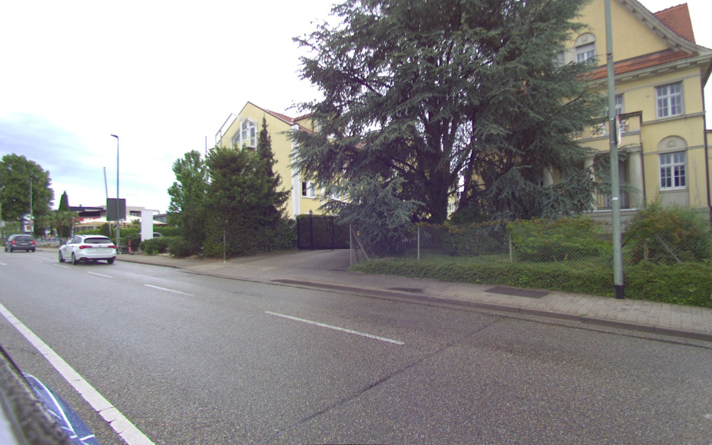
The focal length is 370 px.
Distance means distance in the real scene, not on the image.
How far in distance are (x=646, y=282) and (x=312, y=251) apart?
16.3m

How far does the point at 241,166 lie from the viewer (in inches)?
763

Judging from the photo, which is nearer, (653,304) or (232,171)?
(653,304)

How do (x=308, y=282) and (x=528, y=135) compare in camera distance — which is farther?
(x=528, y=135)

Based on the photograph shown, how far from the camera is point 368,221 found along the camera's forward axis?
12.2 meters

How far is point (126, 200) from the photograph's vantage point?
27625 millimetres

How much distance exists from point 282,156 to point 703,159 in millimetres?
29244

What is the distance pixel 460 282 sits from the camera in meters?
10.1

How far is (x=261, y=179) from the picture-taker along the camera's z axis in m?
20.6

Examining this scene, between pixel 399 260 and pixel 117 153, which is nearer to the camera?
pixel 399 260

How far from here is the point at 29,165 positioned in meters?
77.3

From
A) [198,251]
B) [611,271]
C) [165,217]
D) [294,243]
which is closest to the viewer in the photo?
[611,271]

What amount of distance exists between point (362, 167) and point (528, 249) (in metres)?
6.10

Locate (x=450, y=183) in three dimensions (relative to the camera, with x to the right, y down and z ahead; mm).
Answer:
(4394, -1634, 16317)

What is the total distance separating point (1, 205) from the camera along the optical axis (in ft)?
240

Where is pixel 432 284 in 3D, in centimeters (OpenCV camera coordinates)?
(225, 169, 1008)

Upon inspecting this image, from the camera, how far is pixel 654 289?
736 cm

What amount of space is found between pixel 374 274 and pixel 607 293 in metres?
6.28

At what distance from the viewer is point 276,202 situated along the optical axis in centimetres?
2242

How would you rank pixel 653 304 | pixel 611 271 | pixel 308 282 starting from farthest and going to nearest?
pixel 308 282
pixel 611 271
pixel 653 304

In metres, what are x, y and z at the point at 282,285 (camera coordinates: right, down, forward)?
(-2.06, 1.88, 11.20)

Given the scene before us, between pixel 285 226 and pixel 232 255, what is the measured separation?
12.5ft

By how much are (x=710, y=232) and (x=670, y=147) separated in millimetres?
14091
